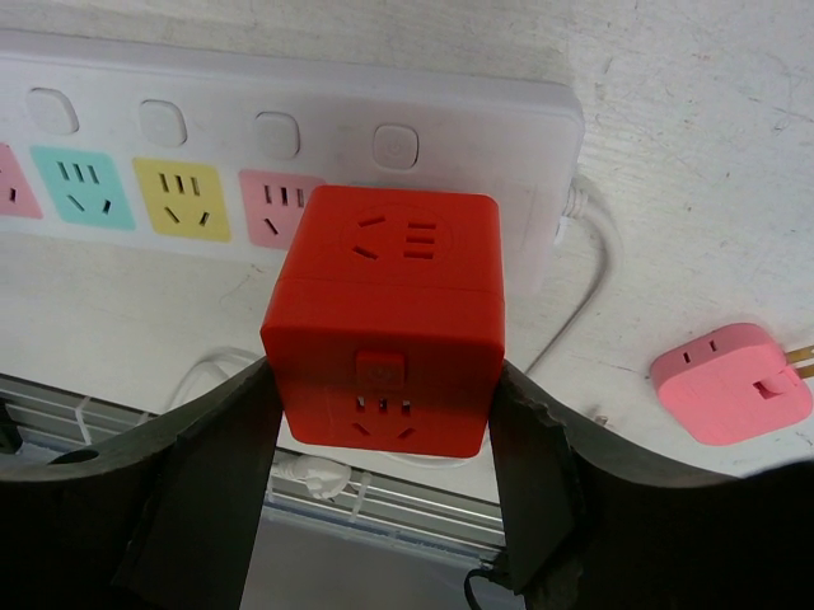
- Would the test x > width / 2 evaluate to true for the power strip?
1. no
2. yes
- 1
- After rotating the image 360 degrees, is the power strip on the left or right of the red cube plug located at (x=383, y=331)?
1. left
2. right
- 1
- If the robot must leave behind whichever item appears nearer the bottom of the photo, which of the power strip or the red cube plug does it take?
1. the power strip
2. the red cube plug
- 1
- Consider two claims. First: the red cube plug is farther from the lens than the power strip. Second: the power strip is farther from the lens than the red cube plug. Which one is correct, the first claim or the second claim?
1. the first claim
2. the second claim
- 2
